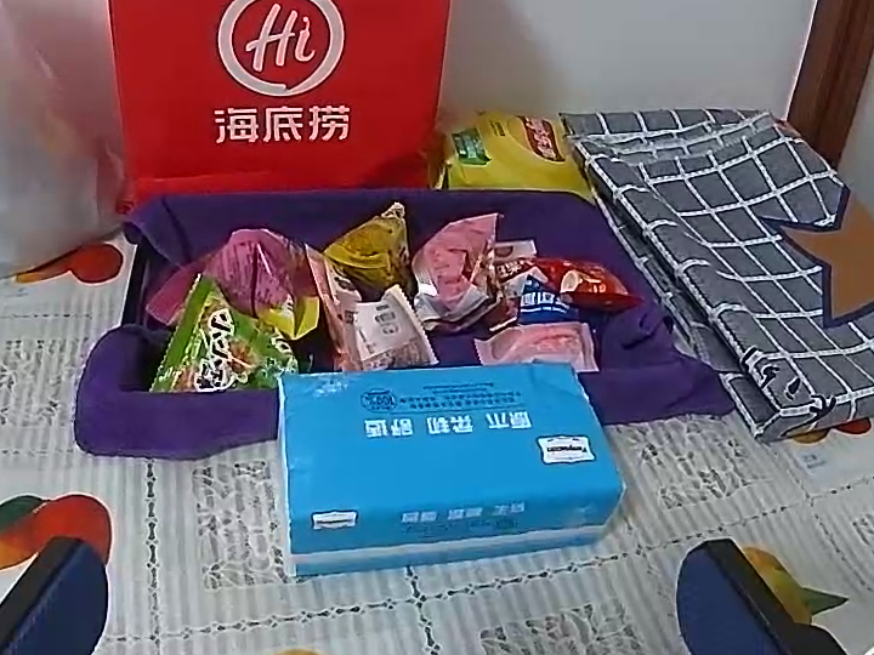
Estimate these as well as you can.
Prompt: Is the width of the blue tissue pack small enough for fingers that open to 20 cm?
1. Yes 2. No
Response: 1

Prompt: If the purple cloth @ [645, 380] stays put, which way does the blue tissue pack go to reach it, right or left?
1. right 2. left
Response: 1

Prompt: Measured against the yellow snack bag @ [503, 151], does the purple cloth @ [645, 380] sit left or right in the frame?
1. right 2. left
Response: 1

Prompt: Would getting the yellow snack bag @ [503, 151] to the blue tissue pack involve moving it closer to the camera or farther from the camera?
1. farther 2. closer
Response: 2

